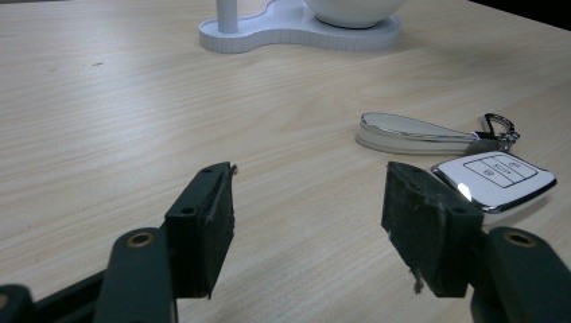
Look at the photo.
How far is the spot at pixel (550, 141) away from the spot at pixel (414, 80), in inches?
around 4.5 inches
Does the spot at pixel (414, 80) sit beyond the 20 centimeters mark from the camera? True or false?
true
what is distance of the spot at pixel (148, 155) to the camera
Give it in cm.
around 17.2 centimeters
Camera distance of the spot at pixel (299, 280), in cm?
around 12.2 centimeters
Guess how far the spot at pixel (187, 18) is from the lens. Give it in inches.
around 13.7 inches
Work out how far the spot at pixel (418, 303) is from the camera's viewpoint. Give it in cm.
around 11.9 centimeters
